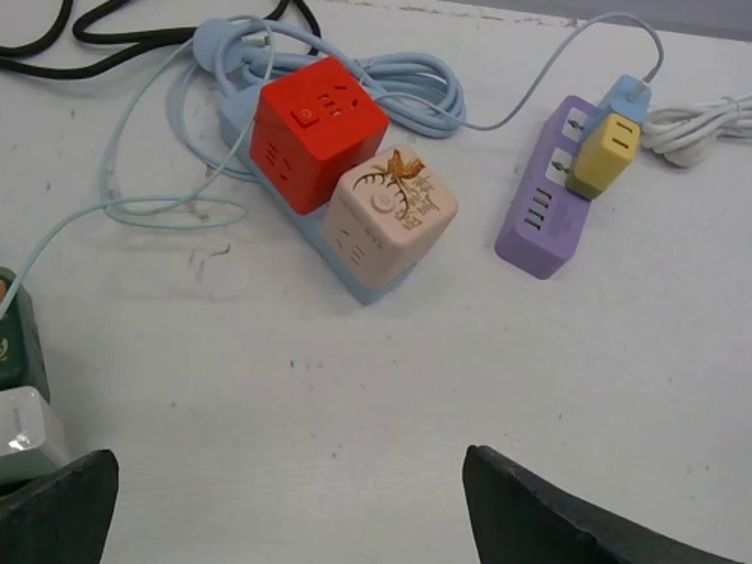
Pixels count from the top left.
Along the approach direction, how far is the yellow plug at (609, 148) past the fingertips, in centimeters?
28.9 cm
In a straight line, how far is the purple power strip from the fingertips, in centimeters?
33.8 cm
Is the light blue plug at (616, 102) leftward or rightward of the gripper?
right
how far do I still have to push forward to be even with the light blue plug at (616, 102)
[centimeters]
33.7 cm
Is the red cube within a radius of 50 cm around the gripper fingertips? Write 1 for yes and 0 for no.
1
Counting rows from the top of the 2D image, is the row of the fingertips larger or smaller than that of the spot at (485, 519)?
smaller
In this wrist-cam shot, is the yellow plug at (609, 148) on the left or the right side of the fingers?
right
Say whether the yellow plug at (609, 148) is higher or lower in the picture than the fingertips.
higher
